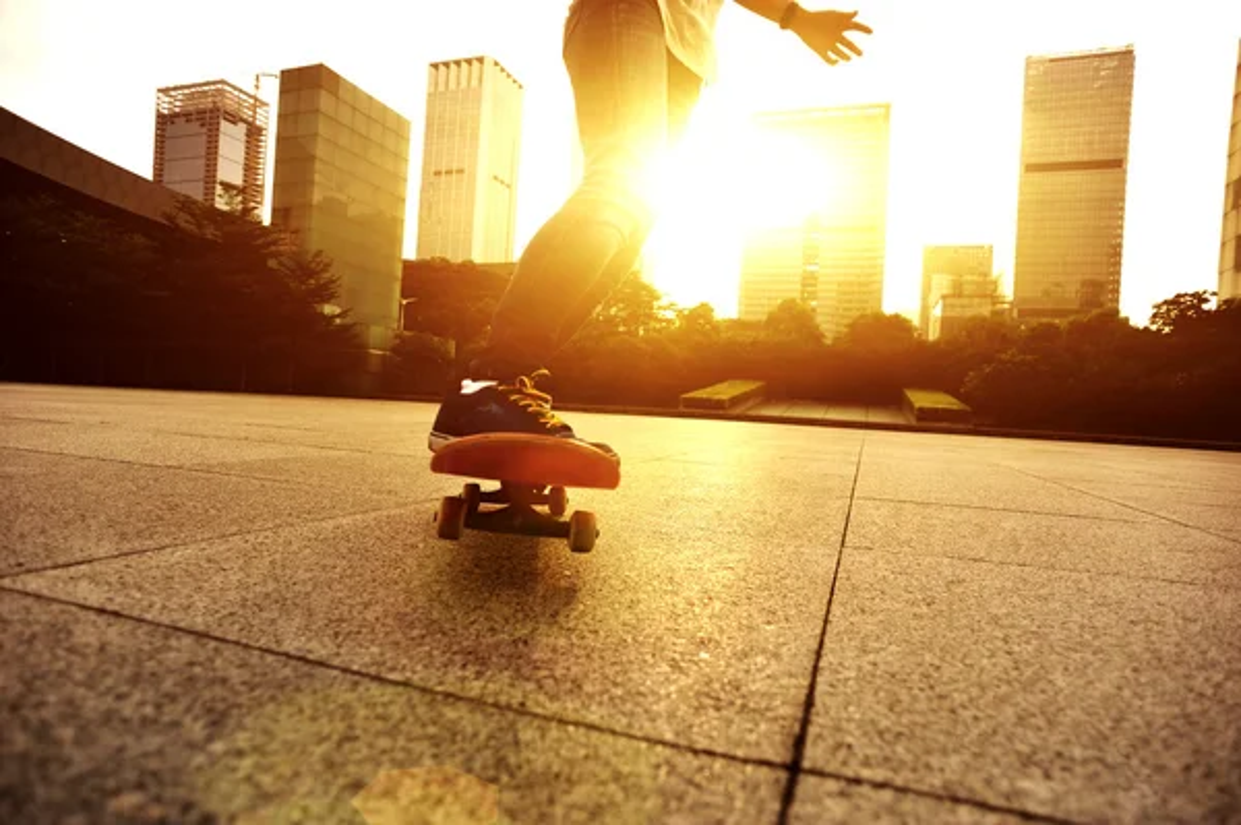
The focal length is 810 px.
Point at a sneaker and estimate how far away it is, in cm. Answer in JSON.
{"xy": [499, 412], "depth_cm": 96.5}
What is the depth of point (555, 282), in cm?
104.3
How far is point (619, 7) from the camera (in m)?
1.121
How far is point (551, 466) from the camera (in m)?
0.855
